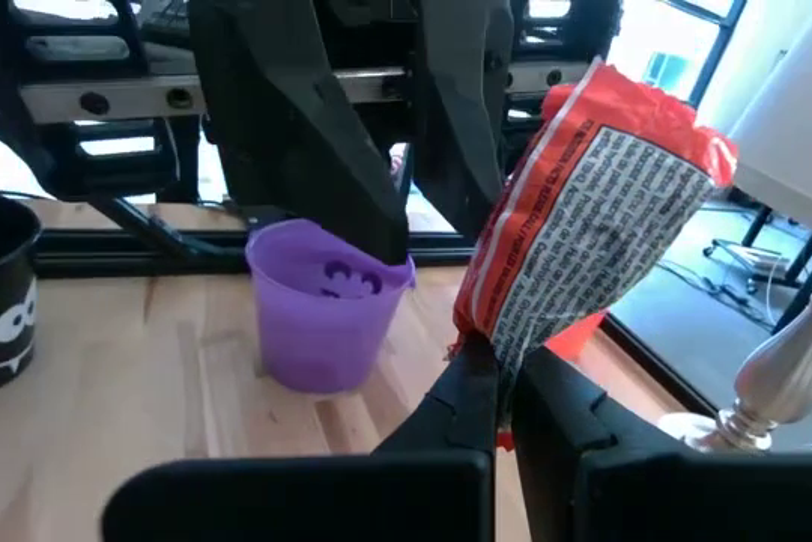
In a depth image where larger numbers mean farther from the camera, which would have the larger value, the orange-red wrapped candy @ 605,204 or the purple cup?

the purple cup

If y grows downward from the top of the photo, does the purple cup have a bigger y than the orange-red wrapped candy @ 605,204?

yes

To pass between the orange-red wrapped candy @ 605,204 and the purple cup without going around either, which side of the purple cup should the fingers skim past, left or right?

right

Would an on-camera flash light the purple cup less strongly than the orange-red wrapped candy @ 605,204?

yes

If a scanner swept across the photo starting from its right edge, which would it reach first, the purple cup or the orange-red wrapped candy @ 605,204?

the orange-red wrapped candy

